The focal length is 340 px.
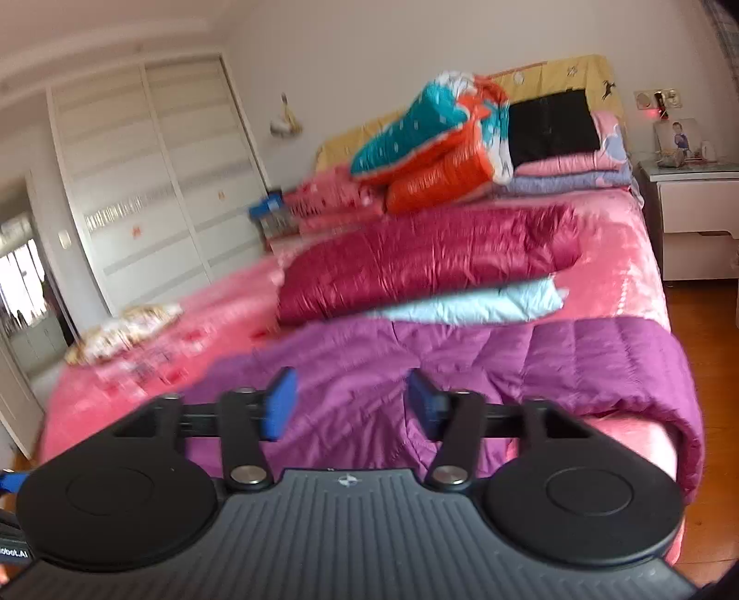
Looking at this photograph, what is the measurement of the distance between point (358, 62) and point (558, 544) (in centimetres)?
230.5

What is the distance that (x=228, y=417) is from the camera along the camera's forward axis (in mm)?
81

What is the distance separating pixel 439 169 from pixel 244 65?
2281 mm

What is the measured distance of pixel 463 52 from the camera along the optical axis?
4.453ft

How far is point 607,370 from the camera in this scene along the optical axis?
22.1 cm

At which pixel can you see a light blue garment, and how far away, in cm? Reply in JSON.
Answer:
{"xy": [485, 302], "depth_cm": 39.7}

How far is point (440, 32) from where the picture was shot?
4.452ft

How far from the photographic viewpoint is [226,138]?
7.770 ft

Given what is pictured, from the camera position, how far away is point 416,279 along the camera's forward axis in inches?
16.15

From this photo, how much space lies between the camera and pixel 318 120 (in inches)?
83.06

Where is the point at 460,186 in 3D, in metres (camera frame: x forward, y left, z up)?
(1.140, -0.329, 0.444)

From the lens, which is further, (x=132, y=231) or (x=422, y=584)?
(x=132, y=231)

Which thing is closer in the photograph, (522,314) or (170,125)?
(522,314)

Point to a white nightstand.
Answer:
(693,216)

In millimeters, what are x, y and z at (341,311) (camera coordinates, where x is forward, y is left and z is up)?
(442, 35, -1)

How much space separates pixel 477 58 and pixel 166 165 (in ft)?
7.110

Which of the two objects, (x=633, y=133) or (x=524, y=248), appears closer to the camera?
(x=524, y=248)

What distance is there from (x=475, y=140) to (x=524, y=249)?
33.54 inches

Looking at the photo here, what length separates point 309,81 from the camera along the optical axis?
6.501 feet

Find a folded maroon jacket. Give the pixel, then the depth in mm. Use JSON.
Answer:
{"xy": [425, 258], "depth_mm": 414}
